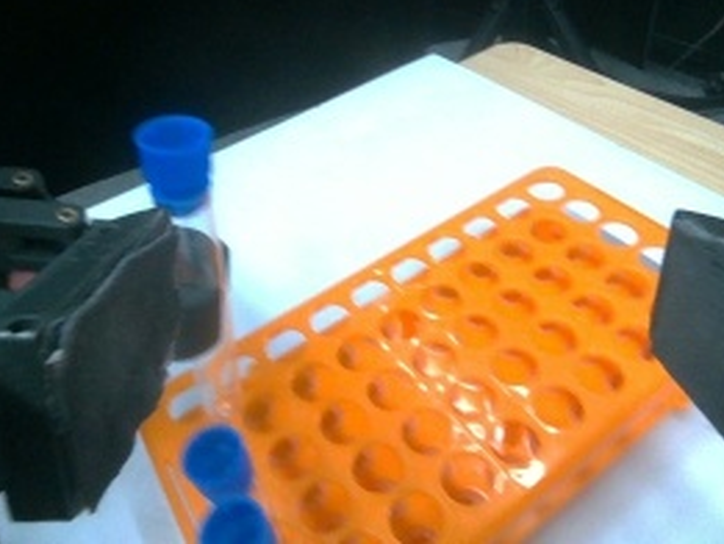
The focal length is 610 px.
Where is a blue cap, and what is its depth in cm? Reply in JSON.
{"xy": [173, 137], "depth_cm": 13.3}
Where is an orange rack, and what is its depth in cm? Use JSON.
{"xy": [456, 384], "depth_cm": 23.5}
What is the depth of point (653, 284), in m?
0.259
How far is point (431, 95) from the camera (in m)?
0.491
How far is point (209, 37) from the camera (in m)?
1.084
